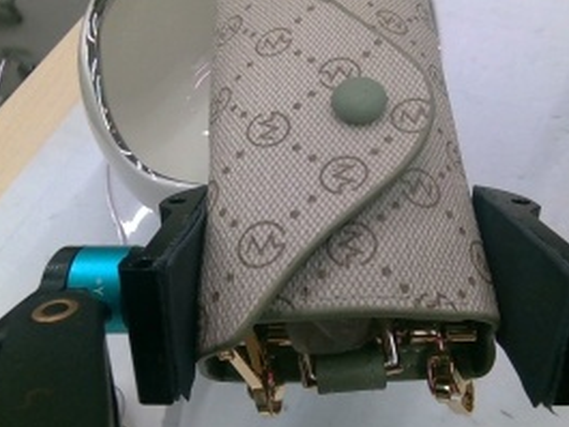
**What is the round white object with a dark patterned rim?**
It is a bowl.

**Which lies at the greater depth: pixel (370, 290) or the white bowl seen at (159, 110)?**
I'd go with the white bowl seen at (159, 110).

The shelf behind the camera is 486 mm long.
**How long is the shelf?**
486 mm.

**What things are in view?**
A patterned key pouch held between black gripper jaws, with a white bowl behind it on a white surface.

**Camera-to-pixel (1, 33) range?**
About 53.1 in from the camera.

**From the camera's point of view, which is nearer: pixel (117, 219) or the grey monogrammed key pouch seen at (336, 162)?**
Closer: the grey monogrammed key pouch seen at (336, 162)

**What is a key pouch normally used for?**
Holding and carrying keys.

